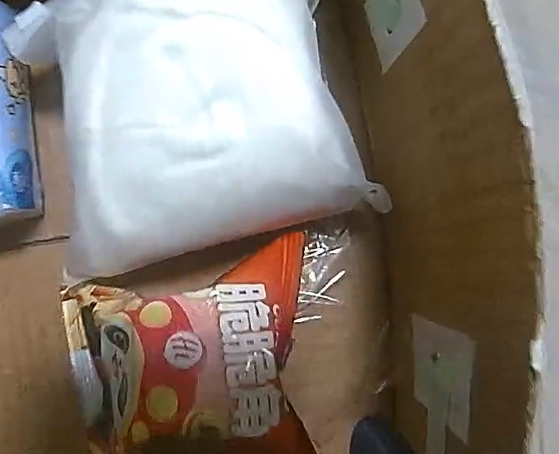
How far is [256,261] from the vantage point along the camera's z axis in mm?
165

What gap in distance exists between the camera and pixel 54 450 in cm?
18.9

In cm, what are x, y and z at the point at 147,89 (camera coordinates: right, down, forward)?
(-3.6, -4.0, 13.9)

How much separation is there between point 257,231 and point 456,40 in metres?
0.082

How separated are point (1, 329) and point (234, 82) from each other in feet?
0.471

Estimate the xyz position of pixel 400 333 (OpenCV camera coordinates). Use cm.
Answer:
(4.5, 3.7, 18.1)

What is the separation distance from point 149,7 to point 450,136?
92 millimetres

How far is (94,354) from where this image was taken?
16.2 centimetres

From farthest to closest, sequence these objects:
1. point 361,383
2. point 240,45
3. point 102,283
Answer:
point 361,383
point 102,283
point 240,45

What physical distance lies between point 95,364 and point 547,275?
140mm

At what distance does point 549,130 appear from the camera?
0.215m

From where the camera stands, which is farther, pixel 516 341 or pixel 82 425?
pixel 82 425

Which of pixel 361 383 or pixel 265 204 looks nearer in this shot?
pixel 265 204

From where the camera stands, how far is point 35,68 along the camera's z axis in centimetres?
19.4

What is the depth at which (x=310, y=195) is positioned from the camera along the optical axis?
150 mm

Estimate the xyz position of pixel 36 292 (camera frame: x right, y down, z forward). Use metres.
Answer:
(-0.099, 0.026, 0.194)

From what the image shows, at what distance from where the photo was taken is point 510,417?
10.6cm

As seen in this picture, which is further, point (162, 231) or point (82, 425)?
point (82, 425)

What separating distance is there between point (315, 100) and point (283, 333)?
6.8cm

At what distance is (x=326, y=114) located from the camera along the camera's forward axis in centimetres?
14.3

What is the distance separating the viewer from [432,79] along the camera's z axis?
13.4cm

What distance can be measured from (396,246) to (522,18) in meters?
0.140

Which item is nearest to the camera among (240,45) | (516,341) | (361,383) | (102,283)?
(516,341)
